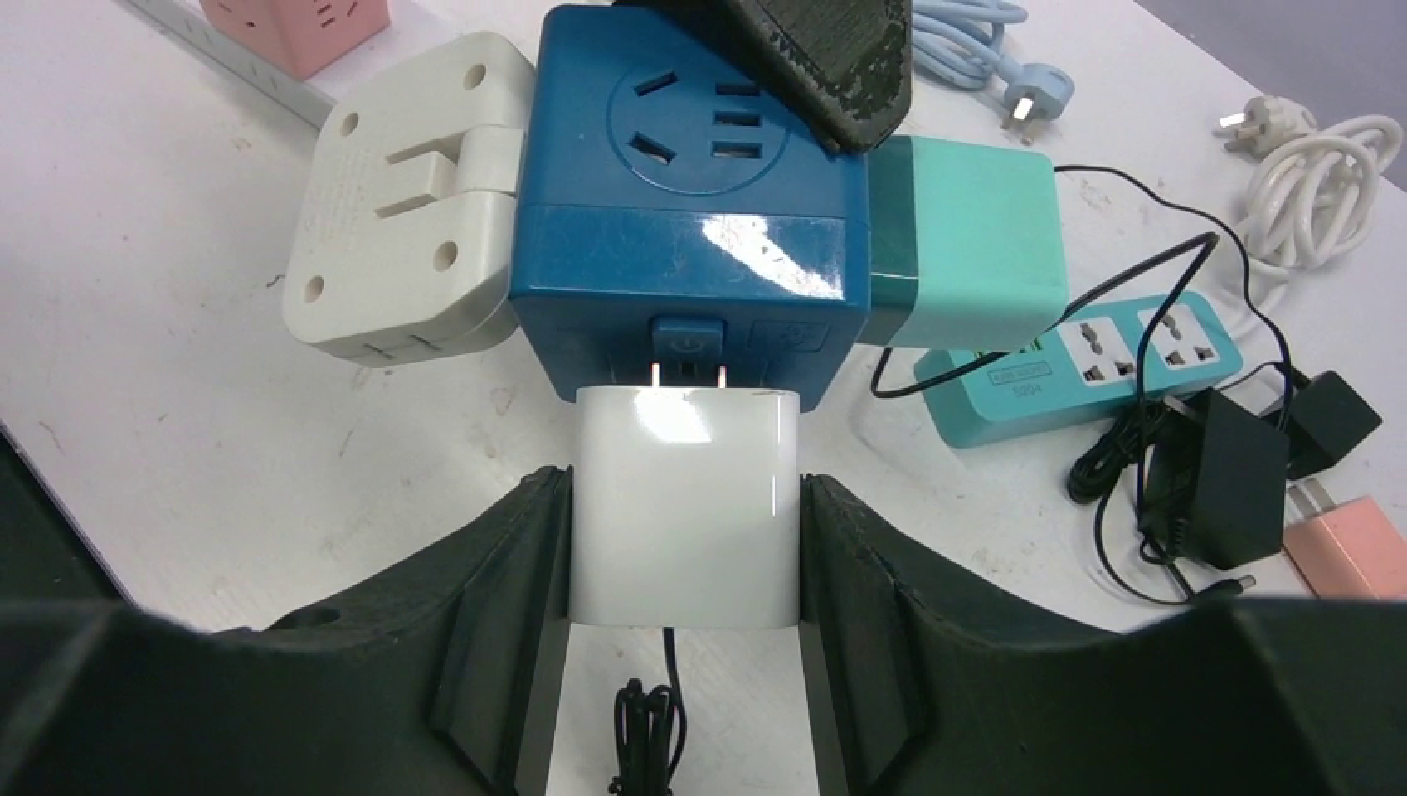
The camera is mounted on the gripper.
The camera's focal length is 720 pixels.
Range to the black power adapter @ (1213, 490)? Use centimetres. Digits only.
30.8
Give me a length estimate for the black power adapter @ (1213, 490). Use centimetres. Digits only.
7.7
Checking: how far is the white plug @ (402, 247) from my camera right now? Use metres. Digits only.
0.135
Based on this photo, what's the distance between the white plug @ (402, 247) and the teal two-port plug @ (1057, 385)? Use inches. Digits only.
11.4
